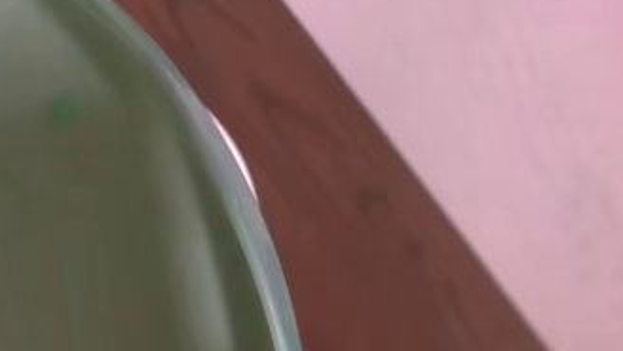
**Question:** What is the depth value of the surface at x=443, y=14?
**Answer:** around 0.502 meters

**Question:** Which has the lower depth value, the surface at x=487, y=350 or the surface at x=466, y=44?
**Answer:** the surface at x=466, y=44

**Question:** depth from camera for the surface at x=399, y=116
**Answer:** around 0.588 meters

